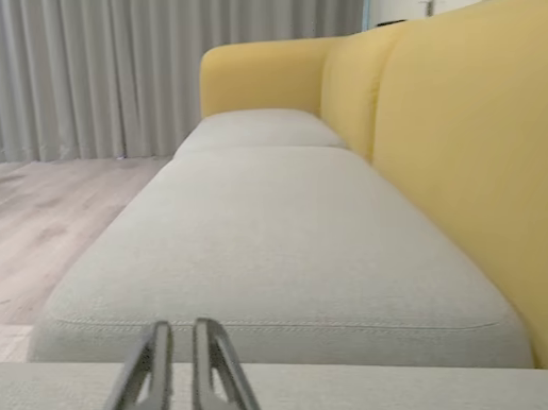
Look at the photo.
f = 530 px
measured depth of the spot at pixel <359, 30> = 3.5 m
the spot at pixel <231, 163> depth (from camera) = 1.3 m
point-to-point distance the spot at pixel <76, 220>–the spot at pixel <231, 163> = 1.1 m
